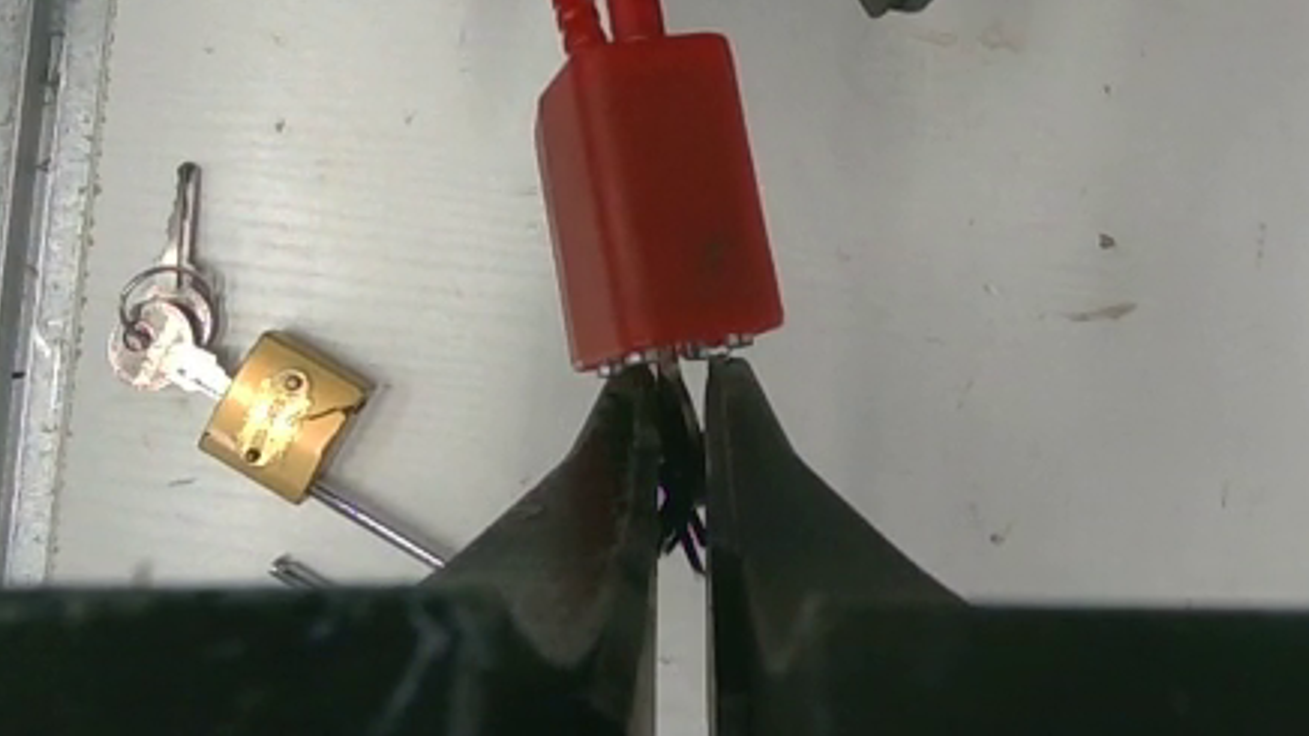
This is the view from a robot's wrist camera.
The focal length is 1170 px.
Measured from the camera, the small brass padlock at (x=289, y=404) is 25.3 cm away.
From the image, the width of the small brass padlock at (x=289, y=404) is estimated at 2.6 cm.
